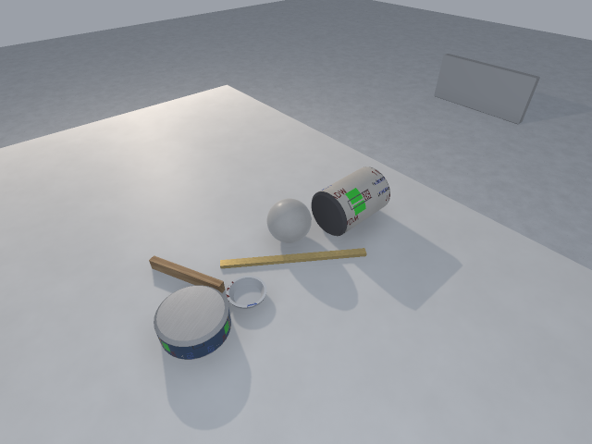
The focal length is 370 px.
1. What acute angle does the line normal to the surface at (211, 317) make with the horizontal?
90°
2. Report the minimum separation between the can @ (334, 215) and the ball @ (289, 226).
0.013 m
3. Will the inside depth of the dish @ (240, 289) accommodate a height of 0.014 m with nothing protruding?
no
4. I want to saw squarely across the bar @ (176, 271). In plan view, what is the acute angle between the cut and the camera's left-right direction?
65°
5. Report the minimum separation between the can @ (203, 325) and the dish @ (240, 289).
0.006 m
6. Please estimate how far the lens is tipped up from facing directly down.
50°
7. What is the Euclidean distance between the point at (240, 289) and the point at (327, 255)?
0.133 m
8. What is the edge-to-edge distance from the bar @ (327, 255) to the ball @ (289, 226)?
0.017 m
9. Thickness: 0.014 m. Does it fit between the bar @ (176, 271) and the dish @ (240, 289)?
no
